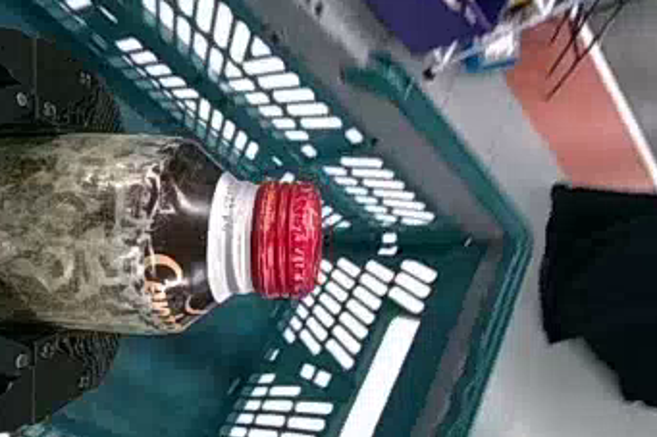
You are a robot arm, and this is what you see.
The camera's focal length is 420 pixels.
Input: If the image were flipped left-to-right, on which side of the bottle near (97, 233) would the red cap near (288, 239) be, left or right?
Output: Left.
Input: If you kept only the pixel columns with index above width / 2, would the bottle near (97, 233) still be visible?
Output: No.
